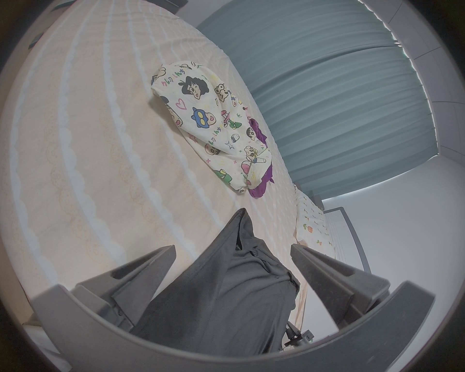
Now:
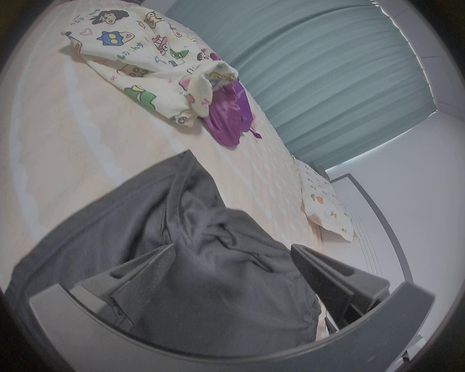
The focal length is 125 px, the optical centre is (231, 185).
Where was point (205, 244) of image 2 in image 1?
[245, 254]
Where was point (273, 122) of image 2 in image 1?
[282, 151]
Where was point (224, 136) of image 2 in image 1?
[256, 193]
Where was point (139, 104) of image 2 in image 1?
[220, 179]
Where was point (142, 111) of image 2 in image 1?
[222, 184]
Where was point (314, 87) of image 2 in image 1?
[324, 126]
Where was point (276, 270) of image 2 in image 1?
[272, 273]
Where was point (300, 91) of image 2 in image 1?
[311, 127]
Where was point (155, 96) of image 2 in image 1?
[231, 179]
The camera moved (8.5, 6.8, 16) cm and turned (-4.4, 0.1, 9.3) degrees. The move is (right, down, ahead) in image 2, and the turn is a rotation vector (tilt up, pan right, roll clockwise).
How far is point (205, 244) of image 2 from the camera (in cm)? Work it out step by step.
In image 1: (245, 254)
Lens distortion: too large to triangulate
Estimated depth ≈ 11.5 cm
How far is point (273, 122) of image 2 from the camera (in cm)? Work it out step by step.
In image 1: (282, 151)
Lens distortion: too large to triangulate
Estimated depth ≈ 125.8 cm
